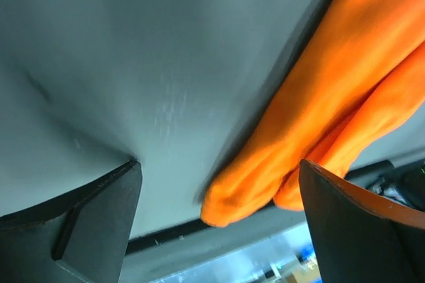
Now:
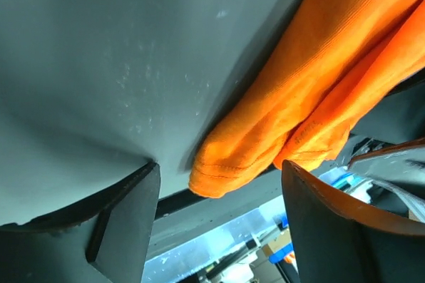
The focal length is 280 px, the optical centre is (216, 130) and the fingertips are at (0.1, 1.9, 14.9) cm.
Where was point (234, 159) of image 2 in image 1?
[234, 197]
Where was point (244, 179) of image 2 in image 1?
[243, 214]
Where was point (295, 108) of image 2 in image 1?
[287, 157]
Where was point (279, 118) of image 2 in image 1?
[273, 165]
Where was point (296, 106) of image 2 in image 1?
[288, 155]
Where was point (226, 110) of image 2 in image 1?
[232, 154]
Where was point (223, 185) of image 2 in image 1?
[226, 217]
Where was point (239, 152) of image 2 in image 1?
[238, 192]
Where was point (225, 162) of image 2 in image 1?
[227, 200]
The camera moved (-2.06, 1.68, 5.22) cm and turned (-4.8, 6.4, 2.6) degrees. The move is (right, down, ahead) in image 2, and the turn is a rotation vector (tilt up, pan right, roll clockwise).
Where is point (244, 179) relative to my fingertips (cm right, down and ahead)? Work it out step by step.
Same point in image 1: (243, 214)
Lens distortion: small
Corrected for the turn = (243, 214) rotated by (4.8, -6.4, -2.6) degrees = (215, 188)
Parallax in x = 215 − 244 = -29 px
Pixels from centre = 215 − 216 = -1 px
Depth = (focal length × move right − pixels from centre × move ahead) / parallax = (280 × (-2.06) − (-1) × 5.22) / (-29) = (-576.8 − (-5.22)) / (-29) = -571.58 / (-29) = 19.7 cm
Right of the camera = (x − centre x) × depth / focal length = (244 − 216) × 19.7 / 280 = 2.0 cm
Down from the camera = (y − centre y) × depth / focal length = (179 − 130) × 19.7 / 280 = 3.4 cm
Offset = (right, down, depth) − fingertips = (2.0, 3.4, 19.7) − (0.1, 1.9, 14.9) = (1.9, 1.5, 4.8) cm
Is that point where the fingertips would close? no
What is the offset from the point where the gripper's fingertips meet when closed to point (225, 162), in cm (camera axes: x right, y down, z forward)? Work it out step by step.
Same point in image 1: (227, 200)
Lens distortion: small
Corrected for the turn = (227, 200) rotated by (4.8, -6.4, -2.6) degrees = (198, 176)
Parallax in x = 198 − 225 = -27 px
Pixels from centre = 198 − 216 = -18 px
Depth = (focal length × move right − pixels from centre × move ahead) / parallax = (280 × (-2.06) − (-18) × 5.22) / (-27) = (-576.8 − (-93.96)) / (-27) = -482.84 / (-27) = 17.9 cm
Right of the camera = (x − centre x) × depth / focal length = (225 − 216) × 17.9 / 280 = 0.6 cm
Down from the camera = (y − centre y) × depth / focal length = (162 − 130) × 17.9 / 280 = 2.0 cm
Offset = (right, down, depth) − fingertips = (0.6, 2.0, 17.9) − (0.1, 1.9, 14.9) = (0.5, 0.1, 3.0) cm
Is that point where the fingertips would close? no
